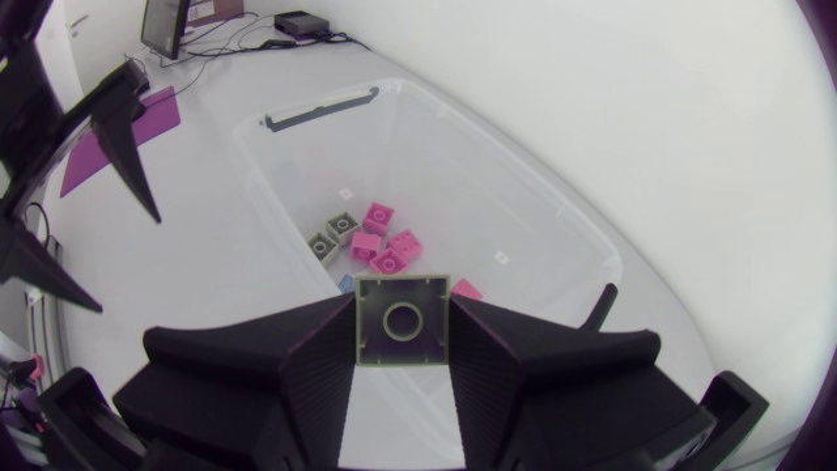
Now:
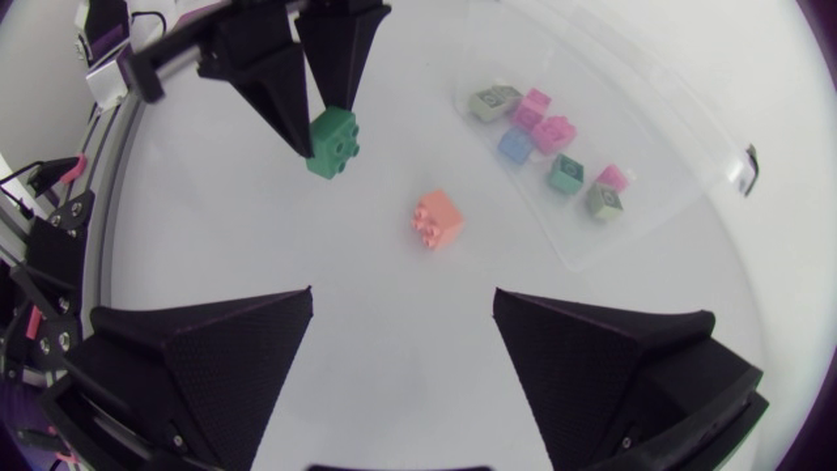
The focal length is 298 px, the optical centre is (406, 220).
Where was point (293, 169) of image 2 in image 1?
hidden
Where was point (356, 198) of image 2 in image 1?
hidden
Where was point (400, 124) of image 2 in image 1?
[245, 296]
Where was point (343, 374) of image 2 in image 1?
out of view
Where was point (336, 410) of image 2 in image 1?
out of view
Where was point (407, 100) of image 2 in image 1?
[250, 261]
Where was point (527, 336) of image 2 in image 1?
on the gripper
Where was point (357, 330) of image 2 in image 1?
out of view
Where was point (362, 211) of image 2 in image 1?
hidden
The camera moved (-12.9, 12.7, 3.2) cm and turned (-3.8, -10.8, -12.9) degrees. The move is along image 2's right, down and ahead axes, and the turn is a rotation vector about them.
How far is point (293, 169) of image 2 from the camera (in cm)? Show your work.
Match in image 1: hidden, so can't triangulate
Depth by eye ≈ 24.5 cm
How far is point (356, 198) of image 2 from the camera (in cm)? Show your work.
Match in image 1: hidden, so can't triangulate
Depth by eye ≈ 23.8 cm
